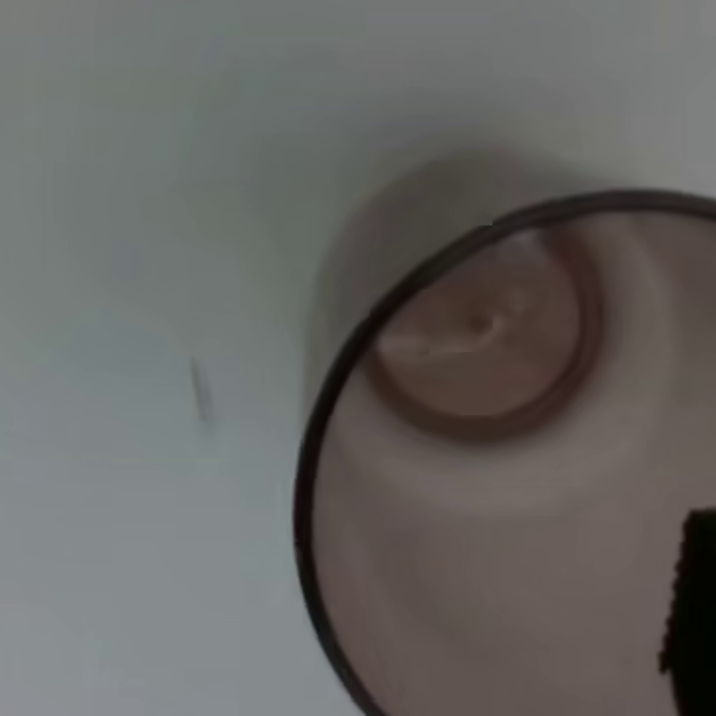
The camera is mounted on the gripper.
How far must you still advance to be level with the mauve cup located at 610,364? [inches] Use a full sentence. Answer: The fingertips would draw even with the mauve cup located at 610,364 after a forward move of 4.0 in.
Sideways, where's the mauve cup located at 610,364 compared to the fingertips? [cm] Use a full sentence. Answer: Measured sideways from the fingers, the position of the mauve cup located at 610,364 is 6.6 cm to the right.
